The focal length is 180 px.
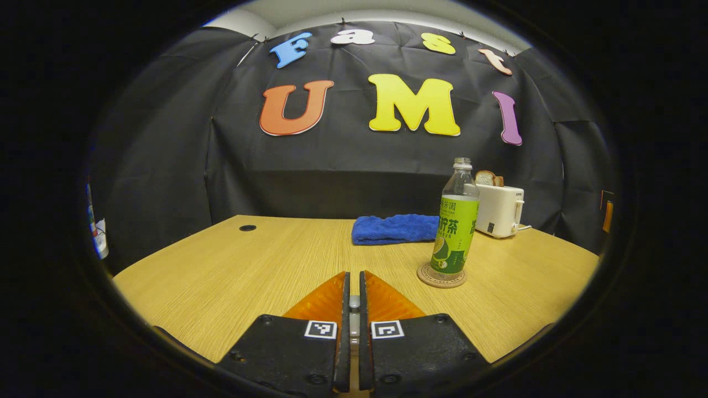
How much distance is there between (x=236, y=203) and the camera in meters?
0.625

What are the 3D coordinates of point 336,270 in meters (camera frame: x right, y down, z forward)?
(-0.030, 0.131, 0.283)

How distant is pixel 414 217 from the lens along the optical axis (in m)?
0.502

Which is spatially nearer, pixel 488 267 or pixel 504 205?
pixel 488 267

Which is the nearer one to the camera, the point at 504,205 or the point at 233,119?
the point at 504,205

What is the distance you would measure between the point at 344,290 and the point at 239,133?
778 millimetres

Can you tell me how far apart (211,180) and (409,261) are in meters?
0.817

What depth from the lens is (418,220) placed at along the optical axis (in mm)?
489

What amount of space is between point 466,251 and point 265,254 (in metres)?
0.363

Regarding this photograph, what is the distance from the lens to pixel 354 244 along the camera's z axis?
1.311 ft

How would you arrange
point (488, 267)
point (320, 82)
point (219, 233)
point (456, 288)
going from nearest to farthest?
point (456, 288), point (488, 267), point (219, 233), point (320, 82)

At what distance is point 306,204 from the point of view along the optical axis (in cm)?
60.5

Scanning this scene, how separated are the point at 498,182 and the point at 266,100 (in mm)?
941

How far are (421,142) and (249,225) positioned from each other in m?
0.652

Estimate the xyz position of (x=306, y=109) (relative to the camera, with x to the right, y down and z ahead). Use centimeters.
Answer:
(-18.4, -40.9, 57.5)

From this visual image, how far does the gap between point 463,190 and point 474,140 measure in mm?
516

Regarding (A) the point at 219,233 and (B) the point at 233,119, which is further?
(B) the point at 233,119

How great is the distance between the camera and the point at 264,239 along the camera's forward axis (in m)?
0.394

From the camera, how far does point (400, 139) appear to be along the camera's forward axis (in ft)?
1.821

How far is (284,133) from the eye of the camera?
0.581m

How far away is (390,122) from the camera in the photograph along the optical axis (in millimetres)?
553

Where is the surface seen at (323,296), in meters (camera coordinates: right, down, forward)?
(-0.020, 0.072, 0.104)

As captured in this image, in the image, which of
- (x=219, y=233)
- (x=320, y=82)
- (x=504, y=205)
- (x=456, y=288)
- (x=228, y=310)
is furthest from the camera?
(x=320, y=82)
